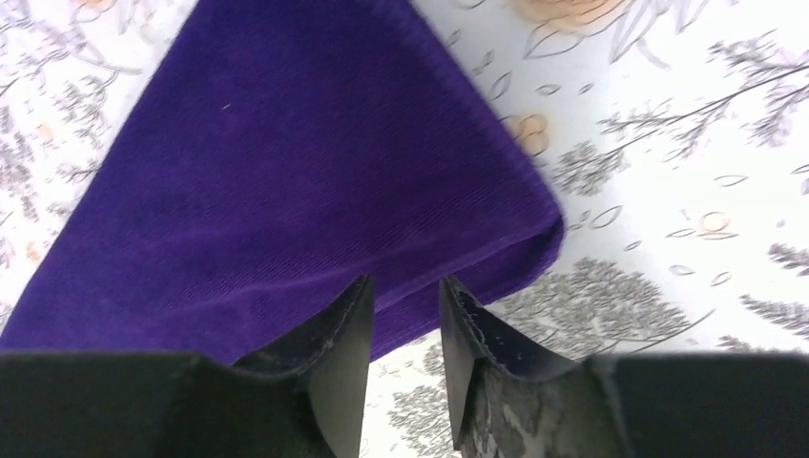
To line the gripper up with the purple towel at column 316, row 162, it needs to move 1.4 in left.
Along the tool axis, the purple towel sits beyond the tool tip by 1.6 in.
